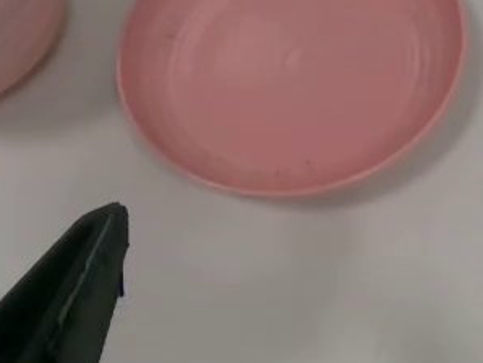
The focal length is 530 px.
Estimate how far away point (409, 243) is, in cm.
27.3
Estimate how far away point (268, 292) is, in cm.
27.0
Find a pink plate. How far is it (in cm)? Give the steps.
Position in the image: (294, 47)
Endpoints: (119, 70), (461, 70)
Size in pixels = 461 − 119 = 342 px
Actual size ≈ 18.7 cm
Depth = focal length × actual size ÷ size in pixels = 530 × 18.7 ÷ 342 = 29.0 cm
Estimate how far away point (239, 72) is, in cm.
31.7
